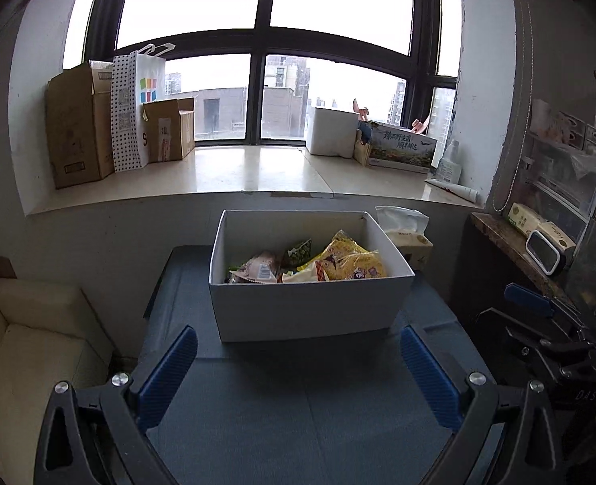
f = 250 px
> How much deeper does the paper bag at x=138, y=108 sit in the image than the white open box at x=309, y=312? A rough figure will do. Write numbers in words.
twenty-four centimetres
> Give the depth of the blue-grey table at x=304, y=410 relative to the camera. A rough figure will do. Write numbers in words.
twenty-six centimetres
> Tell me the distance between the camera and the pinkish packet at x=258, y=270. A rough figure will do. Write numbers in words.
thirty-seven centimetres
> If you measured straight from the white open box at x=309, y=312 to the small green packet at x=298, y=249 with a ruler, what would you get? A rough figure will do. Write numbers in words.
seventeen centimetres
> Camera-to-small green packet at x=298, y=249 range? A rough figure will do. Write numbers in words.
forty-eight centimetres
> Give me the range from the camera to the windowsill at x=240, y=169. A rough figure will do. Write numbers in words.
sixty-five centimetres
